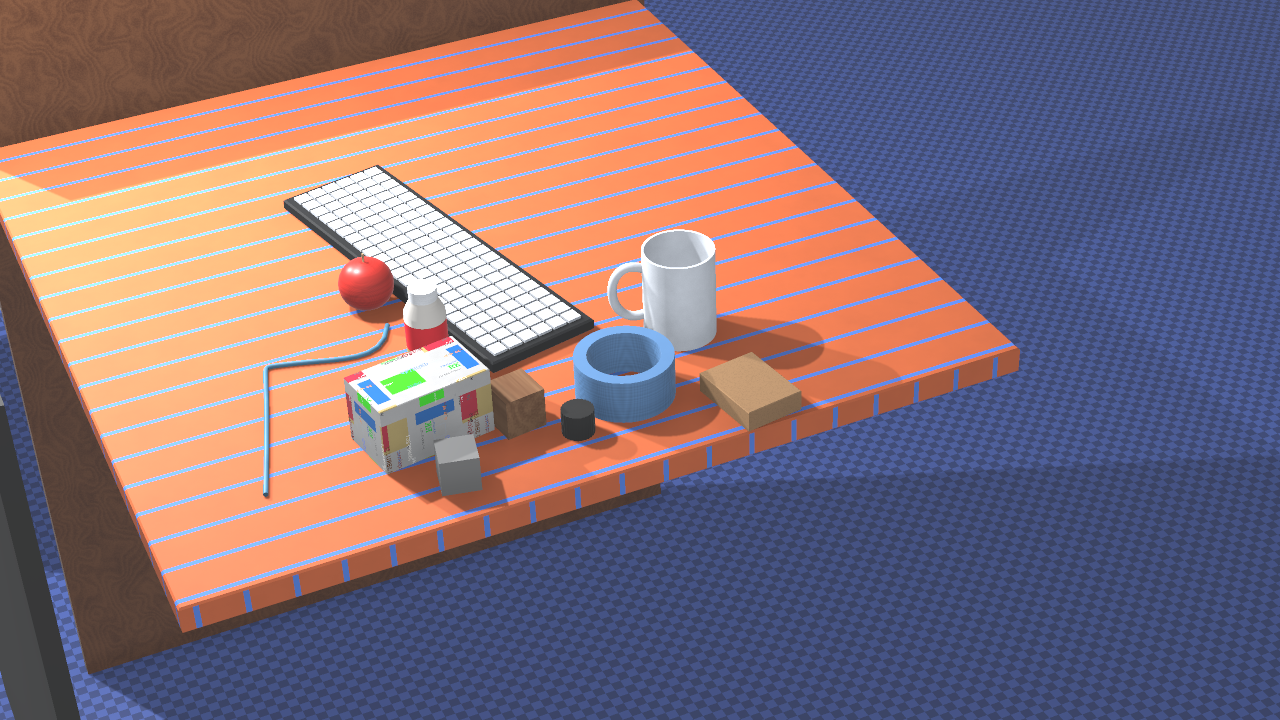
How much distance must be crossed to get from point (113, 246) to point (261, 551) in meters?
0.604

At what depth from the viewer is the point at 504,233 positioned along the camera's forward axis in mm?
2519

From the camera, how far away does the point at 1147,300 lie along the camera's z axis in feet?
12.836

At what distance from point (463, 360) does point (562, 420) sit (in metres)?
0.114

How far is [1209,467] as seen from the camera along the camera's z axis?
3.515 metres

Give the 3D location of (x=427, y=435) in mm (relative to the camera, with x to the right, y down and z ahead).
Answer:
(-208, 74, 2162)

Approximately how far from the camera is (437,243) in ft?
8.135

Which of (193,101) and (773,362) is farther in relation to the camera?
(193,101)

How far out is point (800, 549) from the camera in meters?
3.382

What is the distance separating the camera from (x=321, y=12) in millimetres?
2816

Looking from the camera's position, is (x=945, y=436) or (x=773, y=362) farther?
(x=945, y=436)

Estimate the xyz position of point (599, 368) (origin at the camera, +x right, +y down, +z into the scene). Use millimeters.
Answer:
(-42, 9, 2272)

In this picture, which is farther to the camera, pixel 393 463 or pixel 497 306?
pixel 497 306

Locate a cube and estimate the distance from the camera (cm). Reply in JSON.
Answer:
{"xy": [517, 404], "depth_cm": 218.1}

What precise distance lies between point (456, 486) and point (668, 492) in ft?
4.608

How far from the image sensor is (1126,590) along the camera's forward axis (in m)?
3.280

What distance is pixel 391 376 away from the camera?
7.096 feet

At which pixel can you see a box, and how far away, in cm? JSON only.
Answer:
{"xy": [750, 391], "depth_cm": 221.1}

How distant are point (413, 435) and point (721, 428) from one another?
1.003 feet
